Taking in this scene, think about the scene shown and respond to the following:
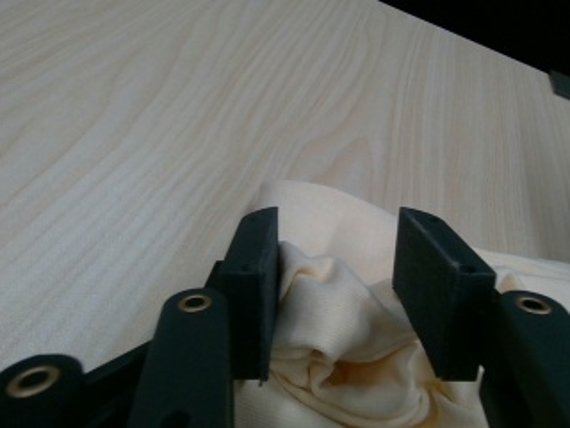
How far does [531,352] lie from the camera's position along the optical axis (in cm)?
5.5

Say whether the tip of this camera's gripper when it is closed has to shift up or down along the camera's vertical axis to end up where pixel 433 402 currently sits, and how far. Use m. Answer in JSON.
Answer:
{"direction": "down", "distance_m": 0.039}

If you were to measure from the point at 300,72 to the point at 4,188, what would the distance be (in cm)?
17.0

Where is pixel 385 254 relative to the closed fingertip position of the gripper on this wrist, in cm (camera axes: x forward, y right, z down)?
(4.7, 2.7, 0.9)

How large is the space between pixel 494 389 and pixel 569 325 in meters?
0.018

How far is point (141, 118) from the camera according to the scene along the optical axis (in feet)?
0.611

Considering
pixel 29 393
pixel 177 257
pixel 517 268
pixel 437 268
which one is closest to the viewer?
pixel 29 393

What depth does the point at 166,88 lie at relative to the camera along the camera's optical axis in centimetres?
20.5

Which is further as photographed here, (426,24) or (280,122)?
(426,24)

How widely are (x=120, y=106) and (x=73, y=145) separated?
33 mm

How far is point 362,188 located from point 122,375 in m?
0.146

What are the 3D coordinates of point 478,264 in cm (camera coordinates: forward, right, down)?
(7.4, 3.8, 1.0)

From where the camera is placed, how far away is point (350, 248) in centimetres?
15.5

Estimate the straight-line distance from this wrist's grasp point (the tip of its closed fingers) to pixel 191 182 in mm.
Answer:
80

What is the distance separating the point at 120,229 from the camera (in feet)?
0.481

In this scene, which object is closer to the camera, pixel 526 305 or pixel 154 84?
pixel 526 305

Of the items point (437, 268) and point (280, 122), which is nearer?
point (437, 268)

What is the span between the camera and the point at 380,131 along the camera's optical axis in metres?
0.225

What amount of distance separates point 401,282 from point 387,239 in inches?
2.48

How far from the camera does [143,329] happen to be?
126mm

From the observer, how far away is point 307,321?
0.090 metres

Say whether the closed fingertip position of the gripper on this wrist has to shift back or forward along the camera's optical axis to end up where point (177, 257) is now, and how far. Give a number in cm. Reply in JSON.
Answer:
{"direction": "forward", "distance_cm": 3.1}

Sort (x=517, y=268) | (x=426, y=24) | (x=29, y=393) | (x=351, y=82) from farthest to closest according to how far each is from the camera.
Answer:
(x=426, y=24), (x=351, y=82), (x=517, y=268), (x=29, y=393)

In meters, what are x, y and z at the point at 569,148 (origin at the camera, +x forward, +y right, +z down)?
(0.264, 0.203, -0.047)

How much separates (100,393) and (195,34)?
0.765 ft

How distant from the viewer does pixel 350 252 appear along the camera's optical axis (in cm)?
15.4

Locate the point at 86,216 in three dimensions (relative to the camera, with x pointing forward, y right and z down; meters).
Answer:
(0.147, -0.073, 0.001)
